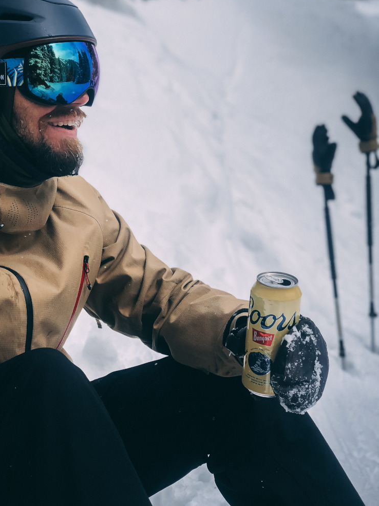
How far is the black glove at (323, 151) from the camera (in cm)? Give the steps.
Opposite edges: (323, 124), (324, 172)
Real size ≈ 36.2 cm
Size in the image = √((324 − 323)² + (172 − 124)²) = 48 px
Focal length ≈ 480 px
Distance from the camera = focal length × real size ÷ size in the image = 480 × 36.2 ÷ 48 = 362.0 cm
